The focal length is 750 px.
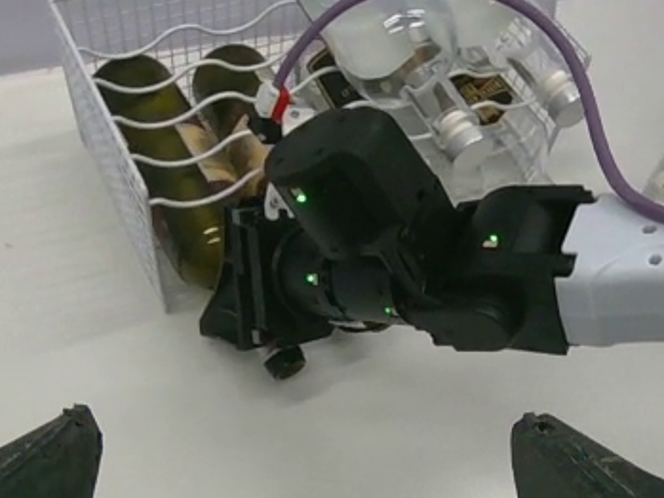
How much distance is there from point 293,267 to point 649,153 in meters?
0.467

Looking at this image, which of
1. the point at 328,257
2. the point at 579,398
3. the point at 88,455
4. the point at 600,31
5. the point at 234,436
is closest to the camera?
the point at 88,455

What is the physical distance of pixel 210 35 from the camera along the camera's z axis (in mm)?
694

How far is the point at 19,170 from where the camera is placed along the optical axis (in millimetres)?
669

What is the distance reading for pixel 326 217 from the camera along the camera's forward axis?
0.386m

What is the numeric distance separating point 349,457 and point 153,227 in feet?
0.705

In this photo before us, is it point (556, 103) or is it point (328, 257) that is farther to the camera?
point (556, 103)

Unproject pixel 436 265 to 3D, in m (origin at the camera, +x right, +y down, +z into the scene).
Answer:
(0.056, 0.009, 0.398)

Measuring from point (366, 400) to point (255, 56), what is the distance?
1.029 ft

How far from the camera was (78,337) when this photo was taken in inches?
22.58

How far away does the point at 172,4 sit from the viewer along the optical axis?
663mm

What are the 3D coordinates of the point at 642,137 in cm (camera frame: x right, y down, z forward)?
(31.8, -11.3, 77.3)

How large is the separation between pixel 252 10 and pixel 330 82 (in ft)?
0.501

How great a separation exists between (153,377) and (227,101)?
236mm

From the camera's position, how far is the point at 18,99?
720 millimetres

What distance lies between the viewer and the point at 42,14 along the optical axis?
2.335 ft

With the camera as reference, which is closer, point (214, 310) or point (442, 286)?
point (442, 286)

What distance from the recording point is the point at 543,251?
0.361 meters

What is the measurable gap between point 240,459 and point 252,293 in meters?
0.128

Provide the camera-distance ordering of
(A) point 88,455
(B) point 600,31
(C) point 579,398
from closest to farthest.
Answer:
(A) point 88,455
(C) point 579,398
(B) point 600,31

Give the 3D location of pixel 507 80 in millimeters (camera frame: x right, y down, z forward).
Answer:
(141, -134, 614)

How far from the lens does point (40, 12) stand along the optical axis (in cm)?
70.9

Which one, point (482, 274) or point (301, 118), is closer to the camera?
point (482, 274)
